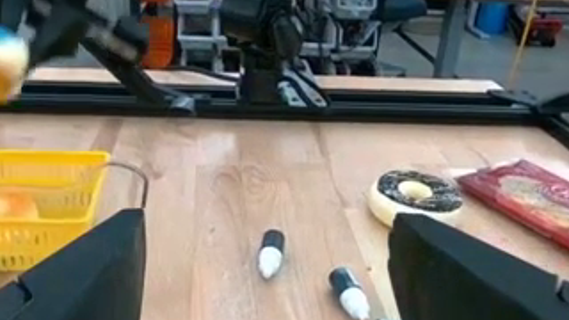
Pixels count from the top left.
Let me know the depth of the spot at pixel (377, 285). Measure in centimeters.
Approx. 46.0 cm

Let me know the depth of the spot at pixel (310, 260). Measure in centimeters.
Approx. 47.9 cm

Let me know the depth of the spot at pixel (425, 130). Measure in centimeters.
Approx. 74.3 cm

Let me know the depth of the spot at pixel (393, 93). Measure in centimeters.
Approx. 81.3 cm

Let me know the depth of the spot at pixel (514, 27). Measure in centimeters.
Approx. 416.5 cm

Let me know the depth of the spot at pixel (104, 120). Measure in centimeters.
Approx. 69.0 cm

